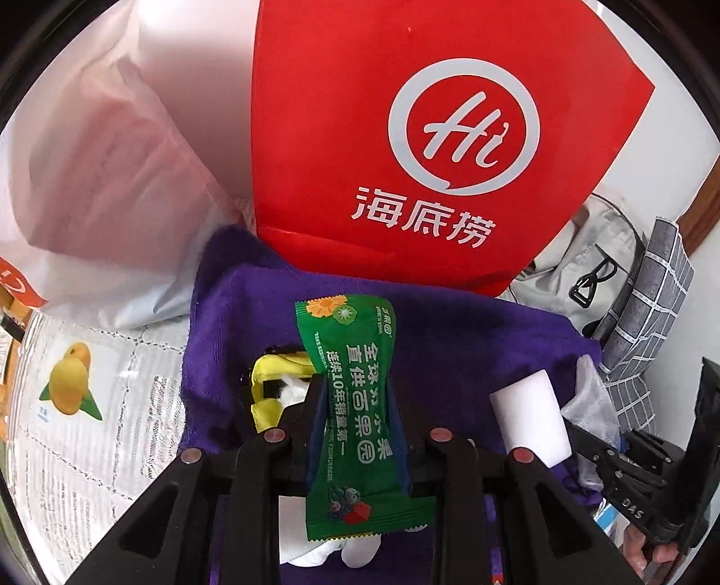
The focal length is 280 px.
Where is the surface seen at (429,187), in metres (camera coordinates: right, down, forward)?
(0.043, -0.073, 0.146)

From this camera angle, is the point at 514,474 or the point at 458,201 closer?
the point at 514,474

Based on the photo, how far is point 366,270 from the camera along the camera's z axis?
211mm

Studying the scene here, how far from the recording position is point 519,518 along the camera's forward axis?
44 millimetres

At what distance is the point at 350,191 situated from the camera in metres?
0.153

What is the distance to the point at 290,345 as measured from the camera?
0.591 feet

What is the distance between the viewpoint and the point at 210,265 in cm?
17.3

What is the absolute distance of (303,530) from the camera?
8.7 cm

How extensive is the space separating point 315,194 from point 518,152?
0.124 metres

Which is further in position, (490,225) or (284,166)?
(490,225)

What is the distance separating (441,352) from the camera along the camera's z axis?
0.219m

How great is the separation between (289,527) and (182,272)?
0.539ft

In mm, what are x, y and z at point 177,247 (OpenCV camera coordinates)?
(-114, -42, 147)

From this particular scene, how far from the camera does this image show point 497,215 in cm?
15.8

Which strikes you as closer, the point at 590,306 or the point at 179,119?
the point at 179,119

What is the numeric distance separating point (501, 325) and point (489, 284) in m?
0.042

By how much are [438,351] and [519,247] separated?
10.7 centimetres

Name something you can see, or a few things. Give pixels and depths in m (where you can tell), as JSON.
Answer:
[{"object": "red paper bag", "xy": [405, 134], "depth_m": 0.118}, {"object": "green snack packet", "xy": [356, 404], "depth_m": 0.110}, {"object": "yellow pouch", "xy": [265, 374], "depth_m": 0.153}, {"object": "purple towel", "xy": [472, 329], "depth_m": 0.229}, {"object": "white plastic bag", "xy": [113, 180]}]
